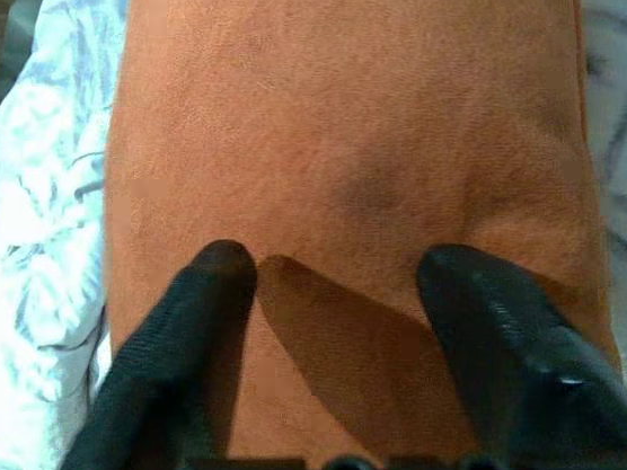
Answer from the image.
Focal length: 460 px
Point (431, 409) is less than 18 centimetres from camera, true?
yes

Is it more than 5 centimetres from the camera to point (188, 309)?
yes

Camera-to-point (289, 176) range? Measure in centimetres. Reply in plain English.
Seen from the camera, point (289, 176) lies at a depth of 11.3 centimetres.

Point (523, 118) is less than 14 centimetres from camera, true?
yes

